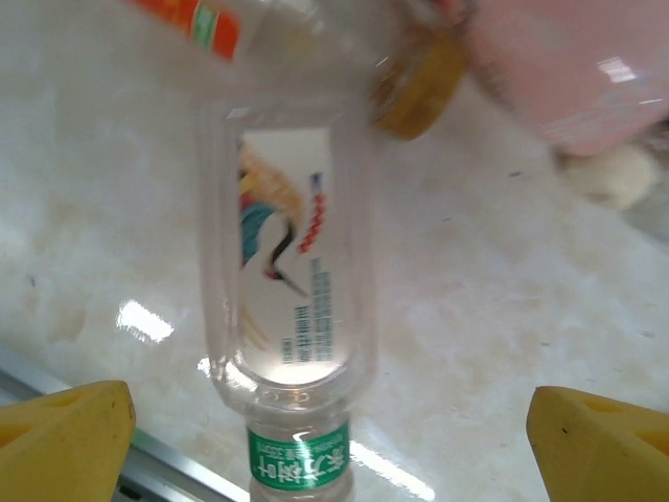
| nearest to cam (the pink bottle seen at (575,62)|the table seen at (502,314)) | the pink bottle |
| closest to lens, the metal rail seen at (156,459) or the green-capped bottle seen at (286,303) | the green-capped bottle |
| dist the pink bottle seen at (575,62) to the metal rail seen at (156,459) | 8.9 inches |
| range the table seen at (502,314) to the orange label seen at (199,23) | 6.8 inches |
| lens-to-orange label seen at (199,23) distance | 5.1 inches |
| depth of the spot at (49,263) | 6.7 inches |
